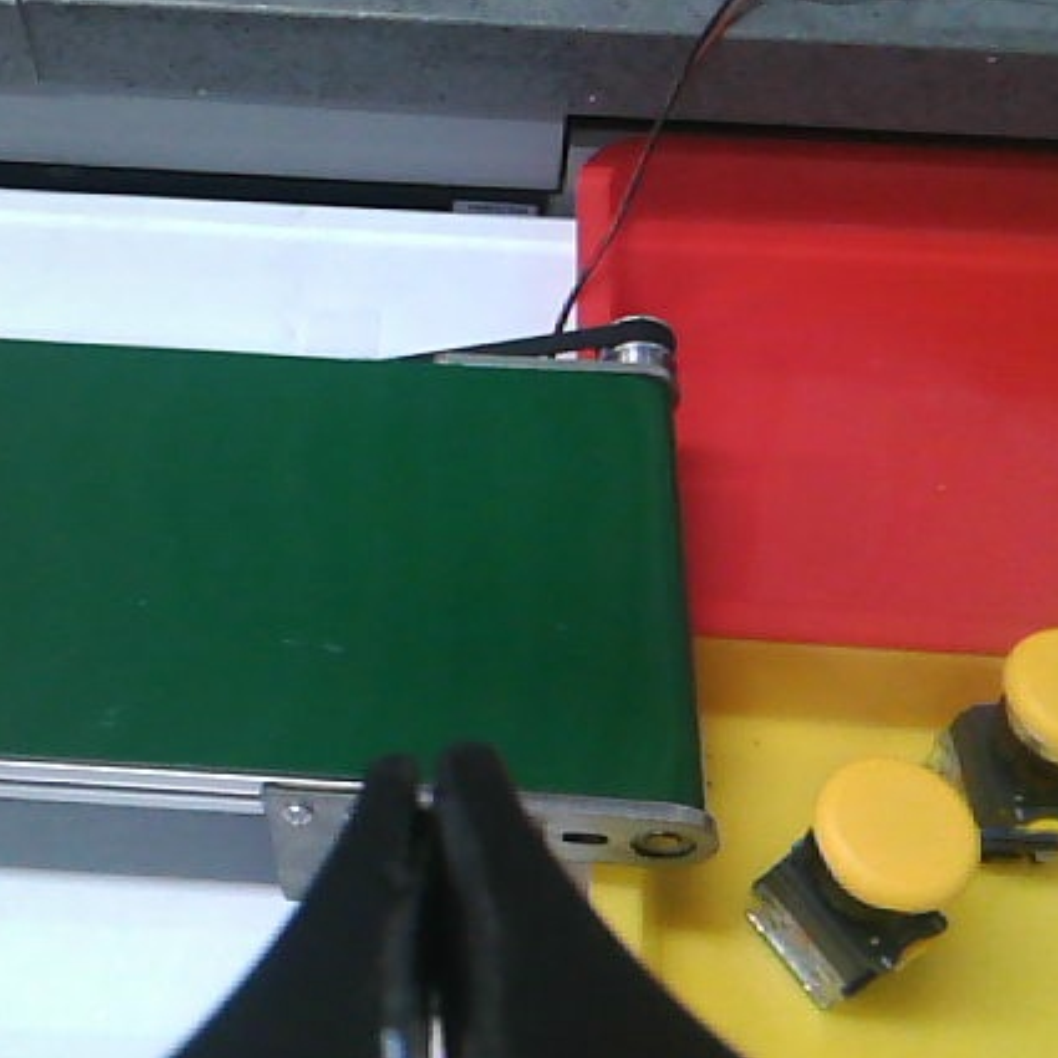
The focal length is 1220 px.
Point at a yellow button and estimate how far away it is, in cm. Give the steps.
Location: (894, 830)
Edges: (881, 907), (910, 763)
Size in the image = √((910 − 881)² + (907 − 763)²) = 147 px
Real size ≈ 3.7 cm
Depth = focal length × real size / size in the image = 1220 × 3.7 / 147 = 30.7 cm
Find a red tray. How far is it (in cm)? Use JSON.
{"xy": [952, 354], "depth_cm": 50.1}
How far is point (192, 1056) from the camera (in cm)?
6.8
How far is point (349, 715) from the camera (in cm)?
32.2
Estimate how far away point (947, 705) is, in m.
0.387
